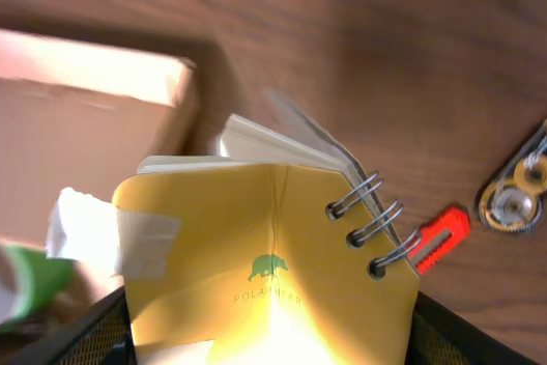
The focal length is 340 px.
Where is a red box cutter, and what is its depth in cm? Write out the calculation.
Position in the image: (444, 231)
Edges: (426, 223), (449, 250)
Size in the image = sqrt((449 - 426)^2 + (250 - 223)^2) = 35 px
Physical size: about 2.8 cm
Depth = focal length * physical size / size in the image = 340 * 2.8 / 35 = 27.2 cm
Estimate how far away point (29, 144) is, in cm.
23.2
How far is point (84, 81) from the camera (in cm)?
26.0
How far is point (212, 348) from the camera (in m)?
0.09
